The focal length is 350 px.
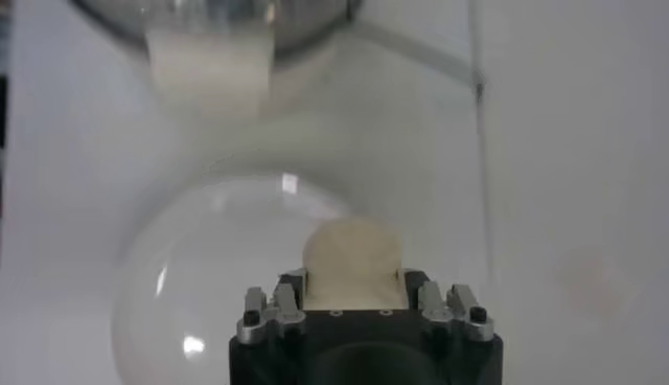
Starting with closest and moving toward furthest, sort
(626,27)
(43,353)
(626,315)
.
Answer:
(43,353) < (626,315) < (626,27)

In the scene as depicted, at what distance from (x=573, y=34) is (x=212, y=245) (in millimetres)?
645

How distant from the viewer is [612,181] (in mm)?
548

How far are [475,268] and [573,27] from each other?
43.4 centimetres

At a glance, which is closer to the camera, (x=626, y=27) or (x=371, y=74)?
(x=371, y=74)

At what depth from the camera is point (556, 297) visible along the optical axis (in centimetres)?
50.5

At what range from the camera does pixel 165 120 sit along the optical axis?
1.397 feet

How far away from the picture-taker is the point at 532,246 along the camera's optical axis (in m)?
0.51

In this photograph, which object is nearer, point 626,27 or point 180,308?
point 180,308

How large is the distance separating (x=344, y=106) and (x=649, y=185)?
0.52 meters

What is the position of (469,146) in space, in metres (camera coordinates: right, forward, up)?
(0.193, 0.507, 0.073)

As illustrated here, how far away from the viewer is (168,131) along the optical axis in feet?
1.39

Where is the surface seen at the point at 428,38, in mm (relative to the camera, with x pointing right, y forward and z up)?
(134, 514, 235)

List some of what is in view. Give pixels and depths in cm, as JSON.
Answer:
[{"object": "plate", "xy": [200, 284], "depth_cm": 40.7}]

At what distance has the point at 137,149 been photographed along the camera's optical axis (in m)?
0.41

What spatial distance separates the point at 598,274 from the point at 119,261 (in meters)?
0.66

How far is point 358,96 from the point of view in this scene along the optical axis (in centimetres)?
48.3

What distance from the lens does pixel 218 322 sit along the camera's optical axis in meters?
0.41
